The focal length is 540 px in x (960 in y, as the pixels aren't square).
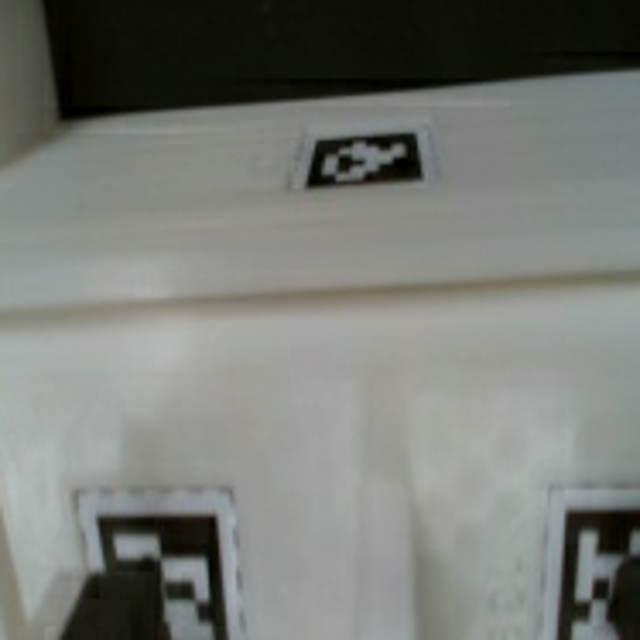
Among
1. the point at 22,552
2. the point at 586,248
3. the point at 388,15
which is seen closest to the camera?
the point at 586,248

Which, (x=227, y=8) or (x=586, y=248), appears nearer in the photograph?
(x=586, y=248)

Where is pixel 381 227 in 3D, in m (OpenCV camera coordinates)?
(0.009, -0.007, 0.077)

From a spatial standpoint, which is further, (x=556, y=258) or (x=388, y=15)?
(x=388, y=15)

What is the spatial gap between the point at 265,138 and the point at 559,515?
60 mm

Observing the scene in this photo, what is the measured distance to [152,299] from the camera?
80 mm

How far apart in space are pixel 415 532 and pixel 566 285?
0.100 feet

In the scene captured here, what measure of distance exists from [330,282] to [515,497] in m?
0.03

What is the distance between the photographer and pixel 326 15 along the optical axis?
12.1 cm

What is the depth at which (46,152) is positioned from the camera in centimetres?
11.7

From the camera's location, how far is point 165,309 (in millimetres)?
80

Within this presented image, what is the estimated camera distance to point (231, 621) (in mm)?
92

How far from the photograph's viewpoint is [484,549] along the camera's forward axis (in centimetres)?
8.3

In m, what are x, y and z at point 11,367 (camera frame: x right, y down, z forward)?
(-0.046, 0.004, 0.085)

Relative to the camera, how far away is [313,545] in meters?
0.09

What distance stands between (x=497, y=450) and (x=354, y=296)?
25mm

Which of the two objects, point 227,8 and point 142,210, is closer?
point 142,210

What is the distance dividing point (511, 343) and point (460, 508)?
0.055 feet

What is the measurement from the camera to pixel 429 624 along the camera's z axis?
87mm

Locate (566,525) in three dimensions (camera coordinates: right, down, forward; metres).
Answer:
(0.037, 0.018, 0.080)

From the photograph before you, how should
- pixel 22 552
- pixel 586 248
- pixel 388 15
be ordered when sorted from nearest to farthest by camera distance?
1. pixel 586 248
2. pixel 22 552
3. pixel 388 15

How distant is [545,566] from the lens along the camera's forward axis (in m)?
0.08
